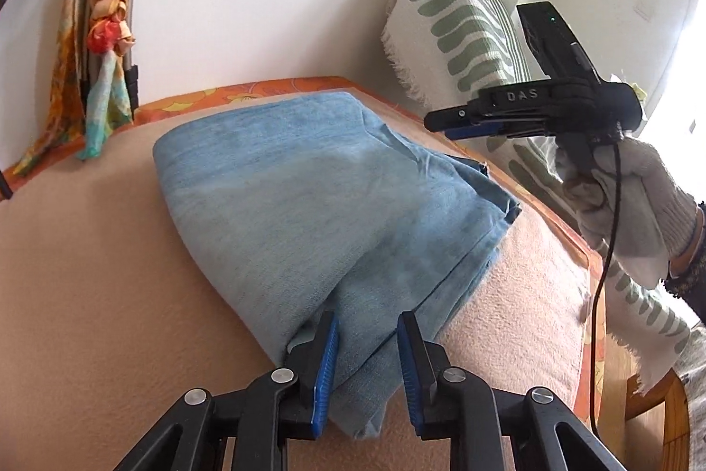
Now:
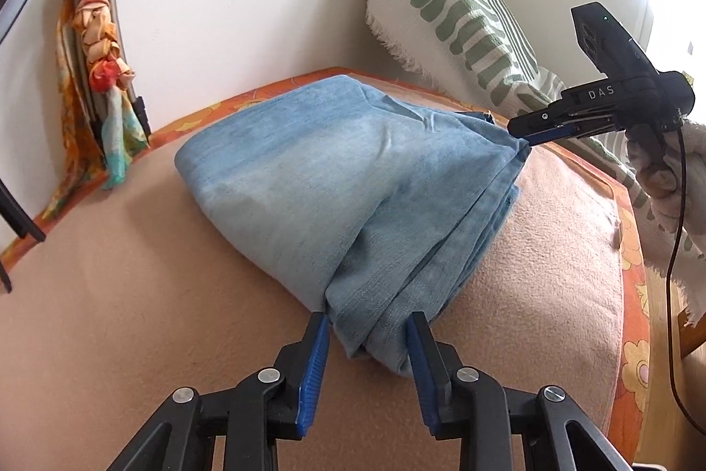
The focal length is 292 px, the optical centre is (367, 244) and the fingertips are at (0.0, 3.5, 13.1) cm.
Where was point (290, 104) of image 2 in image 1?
[284, 114]
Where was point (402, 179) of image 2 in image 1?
[386, 231]
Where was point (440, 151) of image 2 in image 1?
[430, 202]
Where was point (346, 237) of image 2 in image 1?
[319, 292]
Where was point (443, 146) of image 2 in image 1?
[434, 196]
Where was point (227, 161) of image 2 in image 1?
[207, 164]
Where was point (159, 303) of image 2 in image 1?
[112, 308]
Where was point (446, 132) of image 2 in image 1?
[440, 180]
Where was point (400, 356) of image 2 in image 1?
[357, 423]
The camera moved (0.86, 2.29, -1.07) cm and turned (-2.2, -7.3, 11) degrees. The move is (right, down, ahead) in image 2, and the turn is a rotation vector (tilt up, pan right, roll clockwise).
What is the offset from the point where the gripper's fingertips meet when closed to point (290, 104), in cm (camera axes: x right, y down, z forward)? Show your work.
Match in image 1: (284, 114)
Lens distortion: too large to triangulate
Estimated depth ≈ 25.4 cm
Right of the camera ≈ -7.6 cm
Down from the camera ≈ -13.7 cm
Offset = (right, down, depth) - fingertips = (-7.6, -13.7, 25.4) - (0.0, 3.5, 13.1) = (-7.6, -17.2, 12.3) cm
Between the fingers? no
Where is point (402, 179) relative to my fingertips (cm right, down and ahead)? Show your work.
Match in image 1: (386, 231)
Lens distortion: small
Without the rotation = (386, 231) rotated by (2.2, 7.3, -11) degrees = (420, 212)
Disparity in y = 212 - 179 = 33 px
Pixels from centre = 212 - 244 = -32 px
Depth = (focal length × move down - pixels from centre × move ahead) / disparity = (292 × 2.29 - (-32) × (-1.07)) / 33 = (668.68 - 34.24) / 33 = 634.44 / 33 = 19.2 cm
Right of the camera = (x - centre x) × depth / focal length = (402 - 367) × 19.2 / 292 = 2.3 cm
Down from the camera = (y - centre y) × depth / focal length = (179 - 244) × 19.2 / 292 = -4.3 cm
Offset = (right, down, depth) - fingertips = (2.3, -4.3, 19.2) - (0.0, 3.5, 13.1) = (2.3, -7.8, 6.1) cm
Between the fingers? no
